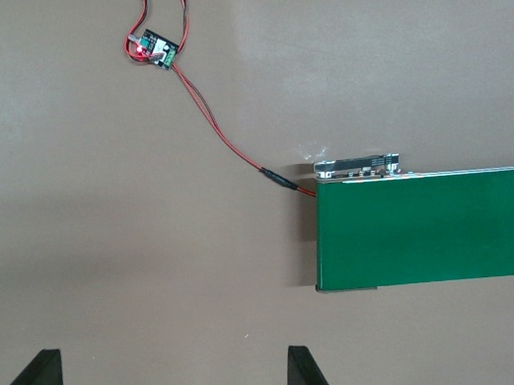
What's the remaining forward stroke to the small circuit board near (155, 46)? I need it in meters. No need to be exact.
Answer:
Close to 0.36m.
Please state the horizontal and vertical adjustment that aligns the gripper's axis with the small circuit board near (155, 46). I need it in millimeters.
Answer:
Move the gripper 51mm left and 249mm up.
